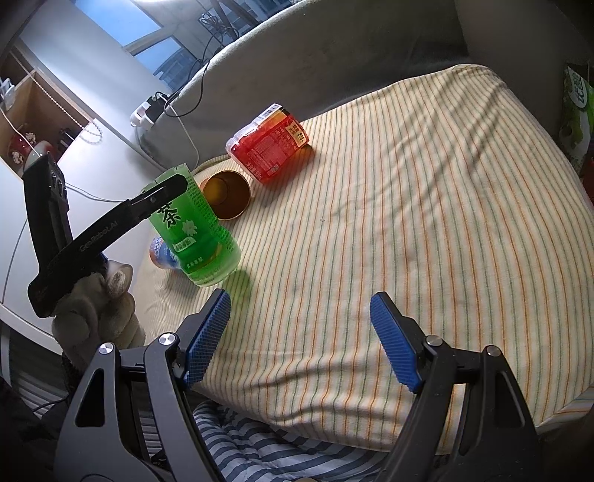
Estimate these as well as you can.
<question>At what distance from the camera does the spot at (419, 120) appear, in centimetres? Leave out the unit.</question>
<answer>22.0</answer>
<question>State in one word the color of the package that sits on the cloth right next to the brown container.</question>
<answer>Red</answer>
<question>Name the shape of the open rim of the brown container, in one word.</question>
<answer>Round</answer>
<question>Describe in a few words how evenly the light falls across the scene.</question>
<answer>Uneven, with darker edges and corners</answer>
